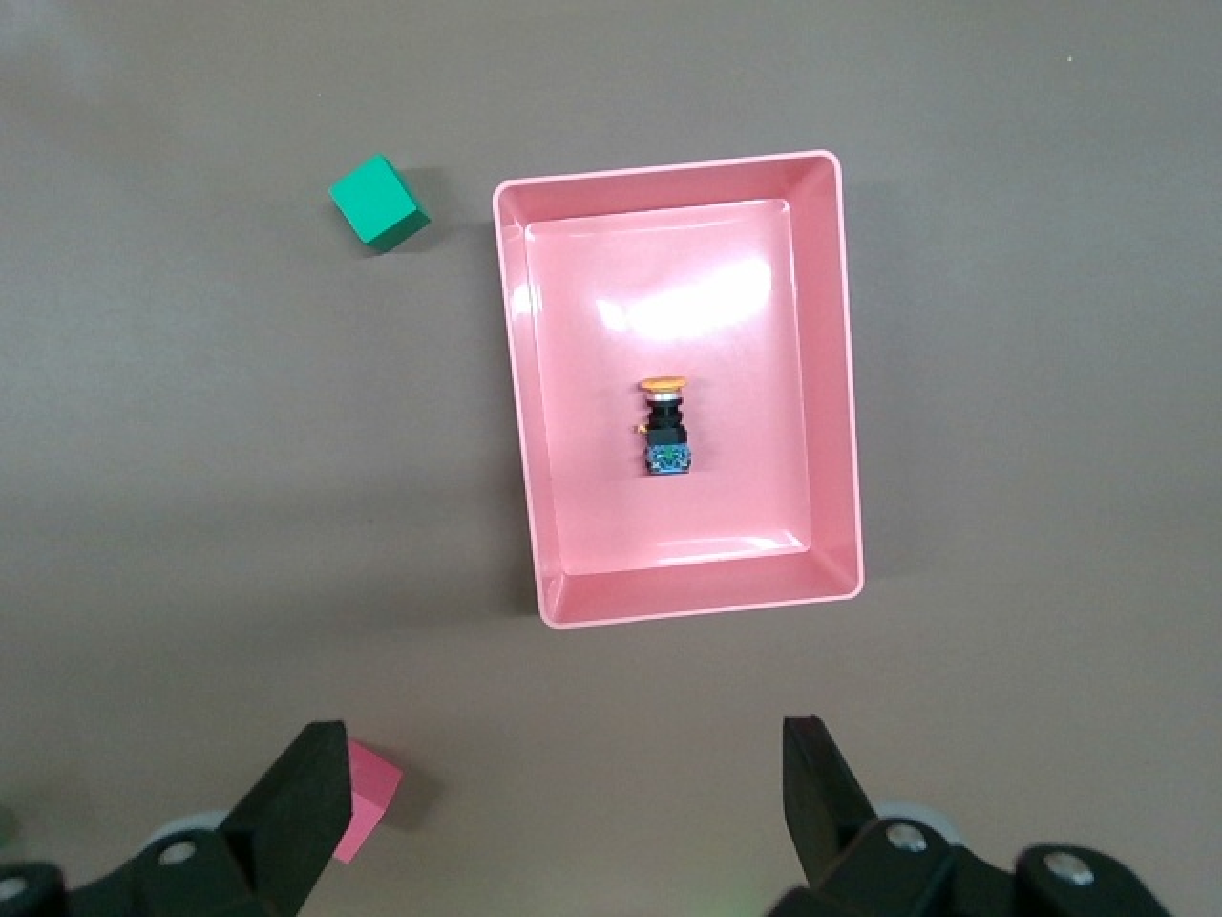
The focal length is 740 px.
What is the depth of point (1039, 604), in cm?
65.0
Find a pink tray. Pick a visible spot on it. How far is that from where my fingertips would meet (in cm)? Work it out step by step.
Where the fingertips would meet: pixel (566, 730), depth: about 16.4 cm
Pink tray: pixel (701, 272), depth: about 60.6 cm
Forward = object depth - fingertip depth = 60.6 - 16.4 = 44.2 cm
Right of the fingertips: about 8.1 cm
Down from the fingertips: about -21.5 cm
Distance = sqrt(forward^2 + right^2 + down^2) = sqrt(44.2^2 + 8.1^2 + (-21.5)^2) = 49.8 cm
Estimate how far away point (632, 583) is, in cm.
61.6
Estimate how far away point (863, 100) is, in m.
0.587
